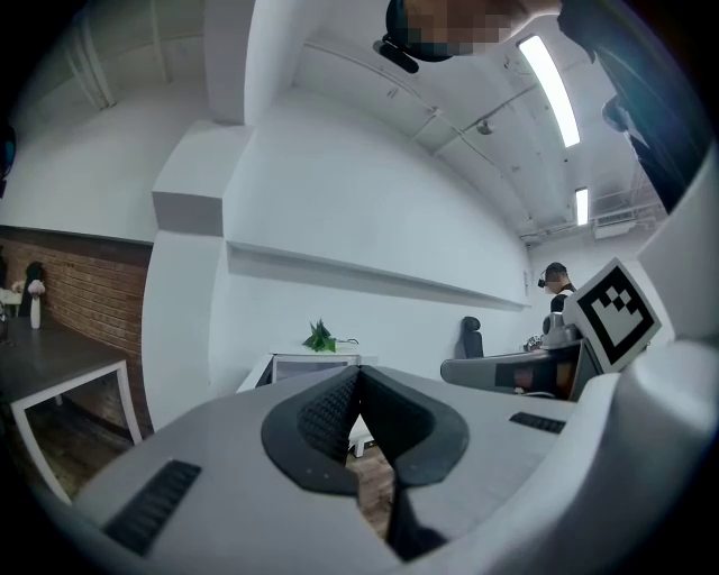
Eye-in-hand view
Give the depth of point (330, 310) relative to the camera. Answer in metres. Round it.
1.09
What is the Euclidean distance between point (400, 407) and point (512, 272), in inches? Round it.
141
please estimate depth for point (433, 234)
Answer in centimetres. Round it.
142
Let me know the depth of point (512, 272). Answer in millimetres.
2391
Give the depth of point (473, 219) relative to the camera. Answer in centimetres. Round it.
188
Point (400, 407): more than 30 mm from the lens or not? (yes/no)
Yes
